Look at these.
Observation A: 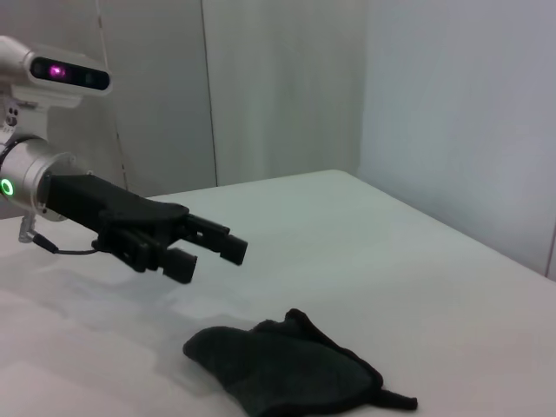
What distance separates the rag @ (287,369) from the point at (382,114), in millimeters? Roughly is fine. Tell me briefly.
Estimated: 523 mm.
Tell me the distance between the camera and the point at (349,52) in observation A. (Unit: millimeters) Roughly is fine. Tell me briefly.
I'd say 1108 mm.
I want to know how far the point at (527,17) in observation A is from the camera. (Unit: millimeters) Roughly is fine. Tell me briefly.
Looks like 555 mm.
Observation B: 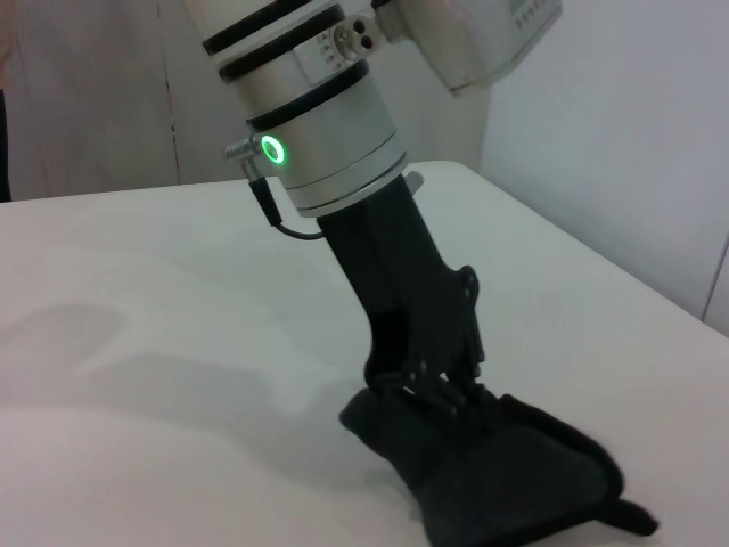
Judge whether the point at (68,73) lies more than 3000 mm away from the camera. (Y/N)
N
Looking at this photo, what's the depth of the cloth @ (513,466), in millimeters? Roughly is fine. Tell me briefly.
I'd estimate 346 mm.
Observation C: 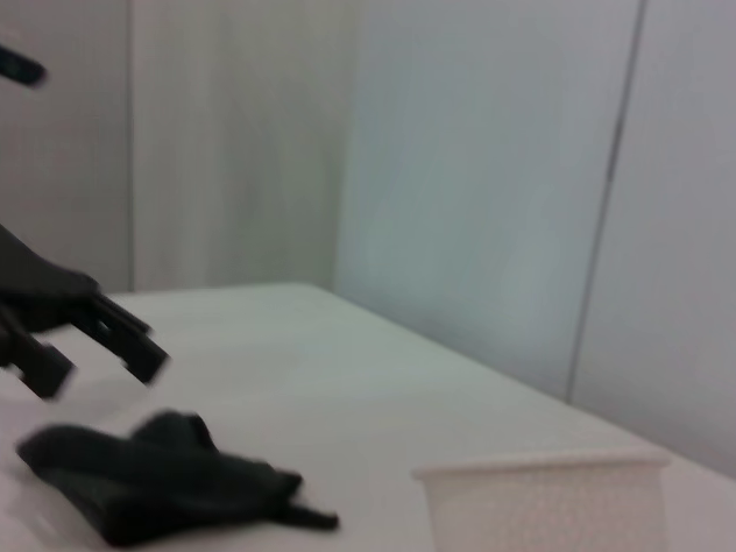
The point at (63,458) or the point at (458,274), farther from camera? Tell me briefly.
That's the point at (458,274).
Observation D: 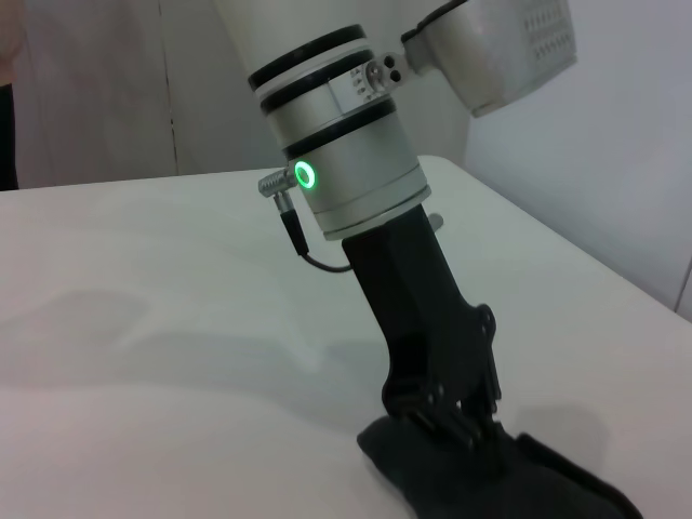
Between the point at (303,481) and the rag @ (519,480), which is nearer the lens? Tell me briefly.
It looks like the rag @ (519,480) is nearer.
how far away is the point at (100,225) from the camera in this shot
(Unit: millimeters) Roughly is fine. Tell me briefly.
642 mm, roughly.
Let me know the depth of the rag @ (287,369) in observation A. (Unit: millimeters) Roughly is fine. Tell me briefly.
That's 392 mm.
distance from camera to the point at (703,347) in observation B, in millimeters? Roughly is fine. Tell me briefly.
Looks like 531 mm.
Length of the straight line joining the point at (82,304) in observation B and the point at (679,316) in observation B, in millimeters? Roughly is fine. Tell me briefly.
The distance is about 478 mm.
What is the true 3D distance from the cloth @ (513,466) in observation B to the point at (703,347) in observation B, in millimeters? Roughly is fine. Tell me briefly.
approx 263 mm
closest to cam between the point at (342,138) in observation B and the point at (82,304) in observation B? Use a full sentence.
The point at (342,138) in observation B is closer to the camera.
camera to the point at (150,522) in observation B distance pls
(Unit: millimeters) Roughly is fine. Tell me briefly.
Close to 360 mm.
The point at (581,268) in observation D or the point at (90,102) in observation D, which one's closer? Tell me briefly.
It's the point at (581,268) in observation D.
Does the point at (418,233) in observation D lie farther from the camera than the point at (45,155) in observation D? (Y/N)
N
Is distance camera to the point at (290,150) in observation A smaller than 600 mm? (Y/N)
N
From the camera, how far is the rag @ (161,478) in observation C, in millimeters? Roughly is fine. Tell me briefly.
The depth is 361 mm.
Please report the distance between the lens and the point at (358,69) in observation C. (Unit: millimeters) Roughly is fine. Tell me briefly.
Approximately 830 mm.
